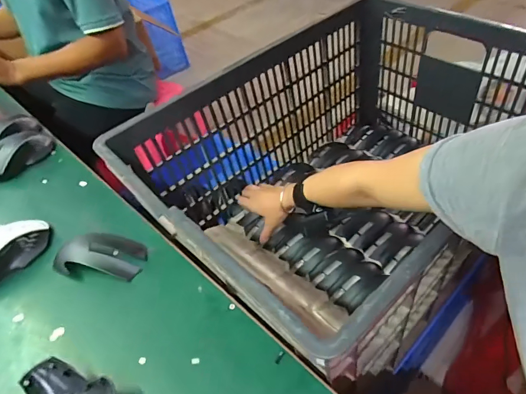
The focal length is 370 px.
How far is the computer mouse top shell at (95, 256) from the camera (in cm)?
47.1
